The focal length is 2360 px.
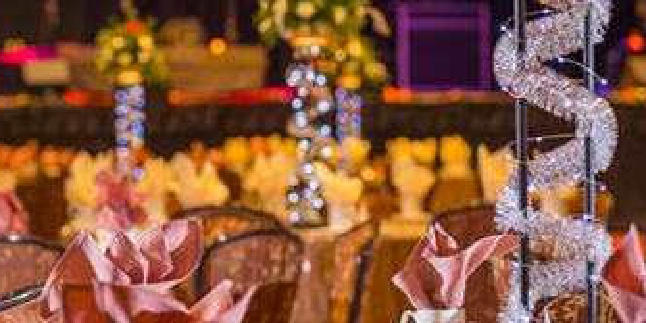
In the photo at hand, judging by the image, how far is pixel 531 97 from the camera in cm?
338

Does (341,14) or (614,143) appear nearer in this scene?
(614,143)

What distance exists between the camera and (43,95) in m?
17.3

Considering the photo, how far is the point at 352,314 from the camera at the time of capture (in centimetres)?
710

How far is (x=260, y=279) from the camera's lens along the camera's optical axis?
6.49 metres

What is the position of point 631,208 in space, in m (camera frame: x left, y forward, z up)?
(-1.94, 14.97, -0.30)

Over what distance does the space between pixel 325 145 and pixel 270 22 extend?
55 cm

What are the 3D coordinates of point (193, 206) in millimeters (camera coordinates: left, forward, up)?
(453, 8237, -158)

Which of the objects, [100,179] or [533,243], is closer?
[533,243]

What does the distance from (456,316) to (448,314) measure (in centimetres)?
2

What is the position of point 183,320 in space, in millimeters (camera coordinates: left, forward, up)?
(167, 2830, -190)

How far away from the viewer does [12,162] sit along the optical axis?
1295cm

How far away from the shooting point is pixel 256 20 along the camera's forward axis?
31.1 feet

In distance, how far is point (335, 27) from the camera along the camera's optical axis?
9.50 meters

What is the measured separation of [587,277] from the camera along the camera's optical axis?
3363 millimetres

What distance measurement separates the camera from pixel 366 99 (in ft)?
48.9

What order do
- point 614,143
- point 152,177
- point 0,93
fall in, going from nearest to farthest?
1. point 614,143
2. point 152,177
3. point 0,93

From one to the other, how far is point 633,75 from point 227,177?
5201 mm

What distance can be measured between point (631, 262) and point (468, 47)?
1687 cm

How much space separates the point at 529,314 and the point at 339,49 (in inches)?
254

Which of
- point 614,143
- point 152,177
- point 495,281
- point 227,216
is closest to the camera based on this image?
point 614,143

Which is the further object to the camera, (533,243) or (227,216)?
(227,216)

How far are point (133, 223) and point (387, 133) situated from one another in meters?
7.80
